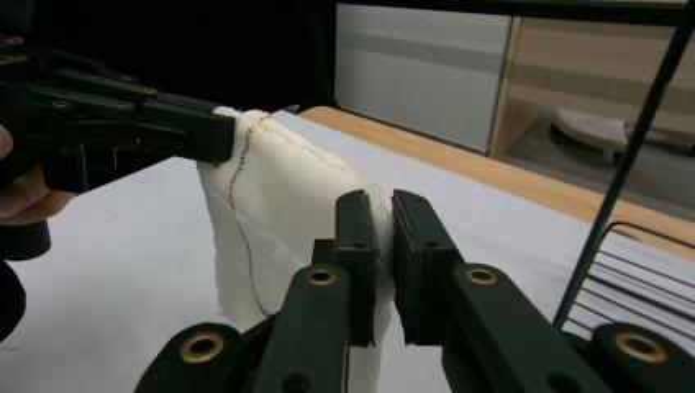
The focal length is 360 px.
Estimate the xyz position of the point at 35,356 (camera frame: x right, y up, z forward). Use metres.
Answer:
(-0.256, -0.132, 0.291)

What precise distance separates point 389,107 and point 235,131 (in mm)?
1703

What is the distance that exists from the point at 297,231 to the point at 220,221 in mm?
59

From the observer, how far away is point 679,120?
1096 mm

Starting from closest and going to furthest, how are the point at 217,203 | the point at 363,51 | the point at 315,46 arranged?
the point at 217,203, the point at 315,46, the point at 363,51

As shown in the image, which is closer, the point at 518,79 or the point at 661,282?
the point at 661,282

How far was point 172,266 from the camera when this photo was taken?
1.200ft

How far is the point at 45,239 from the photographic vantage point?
0.213m

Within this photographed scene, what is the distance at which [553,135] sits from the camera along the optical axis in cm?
177.4

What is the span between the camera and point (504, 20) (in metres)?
1.268

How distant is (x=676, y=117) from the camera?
110.0 cm

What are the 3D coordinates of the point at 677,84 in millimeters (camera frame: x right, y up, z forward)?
(991, 335, 1062)

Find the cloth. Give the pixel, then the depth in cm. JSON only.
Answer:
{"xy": [279, 197], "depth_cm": 15.1}

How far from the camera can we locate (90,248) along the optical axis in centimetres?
39.5

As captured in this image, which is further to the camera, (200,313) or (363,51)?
(363,51)

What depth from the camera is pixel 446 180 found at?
0.459 metres

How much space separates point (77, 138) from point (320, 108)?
0.607 m

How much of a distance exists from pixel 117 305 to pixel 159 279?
0.041 metres
